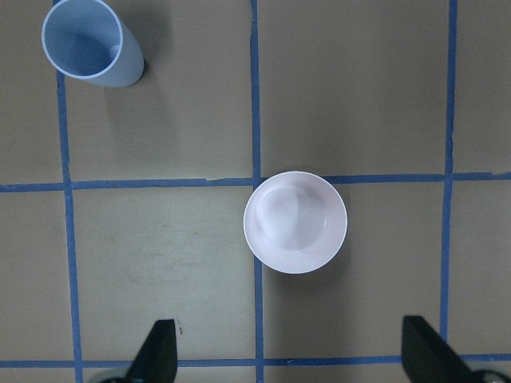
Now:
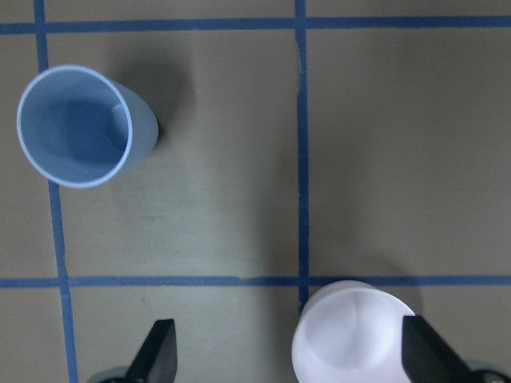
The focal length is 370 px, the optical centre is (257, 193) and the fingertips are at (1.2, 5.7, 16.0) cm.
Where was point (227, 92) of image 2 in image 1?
[196, 36]
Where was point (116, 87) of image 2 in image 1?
[115, 13]
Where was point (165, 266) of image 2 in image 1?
[148, 171]
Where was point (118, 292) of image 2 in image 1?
[110, 193]
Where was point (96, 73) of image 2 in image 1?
[100, 2]
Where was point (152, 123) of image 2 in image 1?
[138, 53]
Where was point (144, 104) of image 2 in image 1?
[133, 38]
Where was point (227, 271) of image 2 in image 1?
[197, 174]
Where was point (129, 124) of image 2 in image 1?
[121, 39]
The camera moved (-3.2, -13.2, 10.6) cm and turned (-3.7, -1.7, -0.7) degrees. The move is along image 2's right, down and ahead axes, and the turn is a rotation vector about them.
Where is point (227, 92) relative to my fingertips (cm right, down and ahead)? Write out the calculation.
Match in image 1: (196, 36)
Lens distortion: small
Corrected for the turn = (196, 36) rotated by (3.7, 1.7, 0.7) degrees = (208, 7)
Disparity in y = 7 − 92 = -85 px
Pixels from centre = 7 − 193 = -186 px
Depth = (focal length × move down − pixels from centre × move ahead) / disparity = (370 × (-13.2) − (-186) × 10.6) / (-85) = (-4884 − (-1971.6)) / (-85) = -2912.4 / (-85) = 34.3 cm
Right of the camera = (x − centre x) × depth / focal length = (227 − 257) × 34.3 / 370 = -2.8 cm
Down from the camera = (y − centre y) × depth / focal length = (92 − 193) × 34.3 / 370 = -9.4 cm
Offset = (right, down, depth) − fingertips = (-2.8, -9.4, 34.3) − (1.2, 5.7, 16.0) = (-4.0, -15.1, 18.3) cm
Between the fingers? no
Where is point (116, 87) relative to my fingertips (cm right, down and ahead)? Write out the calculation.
Match in image 1: (115, 13)
Lens distortion: small
Corrected for the turn = (115, 13) rotated by (3.7, 1.7, 0.7) degrees = (125, -17)
Disparity in y = -17 − 87 = -104 px
Pixels from centre = -17 − 193 = -210 px
Depth = (focal length × move down − pixels from centre × move ahead) / disparity = (370 × (-13.2) − (-210) × 10.6) / (-104) = (-4884 − (-2226)) / (-104) = -2658 / (-104) = 25.6 cm
Right of the camera = (x − centre x) × depth / focal length = (116 − 257) × 25.6 / 370 = -9.8 cm
Down from the camera = (y − centre y) × depth / focal length = (87 − 193) × 25.6 / 370 = -7.3 cm
Offset = (right, down, depth) − fingertips = (-9.8, -7.3, 25.6) − (1.2, 5.7, 16.0) = (-11.0, -13.0, 9.6) cm
Between the fingers? no
